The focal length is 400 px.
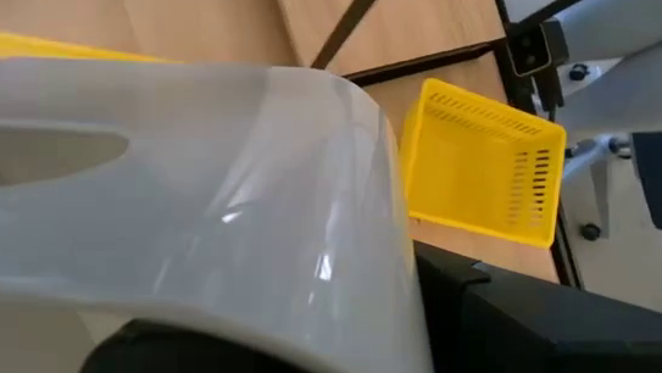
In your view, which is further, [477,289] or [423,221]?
[423,221]

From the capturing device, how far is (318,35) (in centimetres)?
32.6

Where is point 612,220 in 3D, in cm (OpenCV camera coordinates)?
(117.8, 14.1, 157.1)

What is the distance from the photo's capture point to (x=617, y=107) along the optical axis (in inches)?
29.85

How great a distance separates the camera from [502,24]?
0.41 metres

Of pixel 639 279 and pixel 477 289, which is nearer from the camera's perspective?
pixel 477 289

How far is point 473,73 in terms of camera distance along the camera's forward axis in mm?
408

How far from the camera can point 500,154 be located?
403 mm

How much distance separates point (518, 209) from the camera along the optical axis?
0.39 metres

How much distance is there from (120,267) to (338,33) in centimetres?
19.0

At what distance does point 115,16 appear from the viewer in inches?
12.12

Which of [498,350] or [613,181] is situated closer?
[498,350]

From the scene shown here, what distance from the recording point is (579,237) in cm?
151.5

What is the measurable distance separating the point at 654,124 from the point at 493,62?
561 mm

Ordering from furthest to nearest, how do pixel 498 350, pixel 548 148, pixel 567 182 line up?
pixel 567 182 > pixel 548 148 > pixel 498 350

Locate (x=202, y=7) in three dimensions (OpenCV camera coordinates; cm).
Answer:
(-10.5, -14.7, 32.8)

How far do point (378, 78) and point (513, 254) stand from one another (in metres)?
0.23

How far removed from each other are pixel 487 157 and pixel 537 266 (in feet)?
0.42

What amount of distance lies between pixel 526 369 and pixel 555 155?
39.4 centimetres

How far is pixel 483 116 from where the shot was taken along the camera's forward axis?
0.37 metres

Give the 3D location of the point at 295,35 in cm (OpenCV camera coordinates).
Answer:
(-2.8, -12.3, 32.3)

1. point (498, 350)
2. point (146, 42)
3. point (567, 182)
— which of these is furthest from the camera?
point (567, 182)
